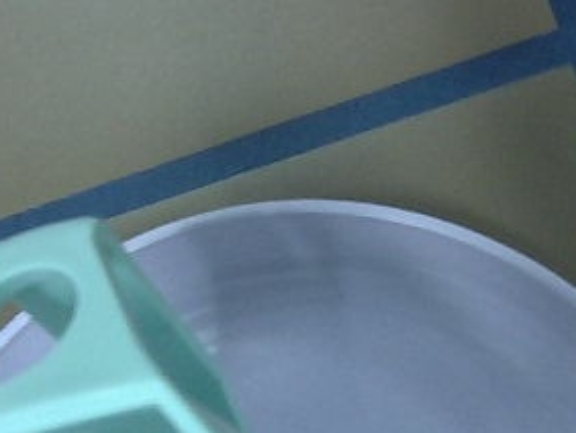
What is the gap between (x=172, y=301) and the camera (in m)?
0.23

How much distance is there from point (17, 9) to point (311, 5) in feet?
0.27

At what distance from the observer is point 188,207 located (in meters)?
0.25

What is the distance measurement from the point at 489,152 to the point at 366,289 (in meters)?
0.05

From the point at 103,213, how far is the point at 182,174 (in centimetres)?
2.4

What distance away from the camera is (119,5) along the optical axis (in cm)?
26.8

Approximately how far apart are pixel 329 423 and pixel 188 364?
0.188 ft

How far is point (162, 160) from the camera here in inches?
10.12

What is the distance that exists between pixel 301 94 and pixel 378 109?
21 millimetres

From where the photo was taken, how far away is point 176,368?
17.7cm

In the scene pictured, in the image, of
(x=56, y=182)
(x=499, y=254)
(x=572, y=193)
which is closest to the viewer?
(x=499, y=254)

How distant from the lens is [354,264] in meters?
0.23

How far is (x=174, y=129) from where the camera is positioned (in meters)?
0.26

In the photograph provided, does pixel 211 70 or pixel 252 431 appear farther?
pixel 211 70

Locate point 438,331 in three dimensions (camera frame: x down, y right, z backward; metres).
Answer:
(0.028, 0.036, -0.224)

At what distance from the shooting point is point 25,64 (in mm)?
269

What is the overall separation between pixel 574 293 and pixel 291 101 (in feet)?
0.30

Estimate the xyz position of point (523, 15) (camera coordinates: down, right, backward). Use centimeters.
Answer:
(-5.2, 6.1, -25.1)

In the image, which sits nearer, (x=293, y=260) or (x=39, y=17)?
(x=293, y=260)

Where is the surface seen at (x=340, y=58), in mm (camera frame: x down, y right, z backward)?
(-42, 14, -256)

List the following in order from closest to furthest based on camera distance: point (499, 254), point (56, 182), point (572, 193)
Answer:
point (499, 254) → point (572, 193) → point (56, 182)

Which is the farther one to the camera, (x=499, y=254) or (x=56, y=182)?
(x=56, y=182)

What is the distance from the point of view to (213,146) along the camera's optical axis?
25.6 centimetres
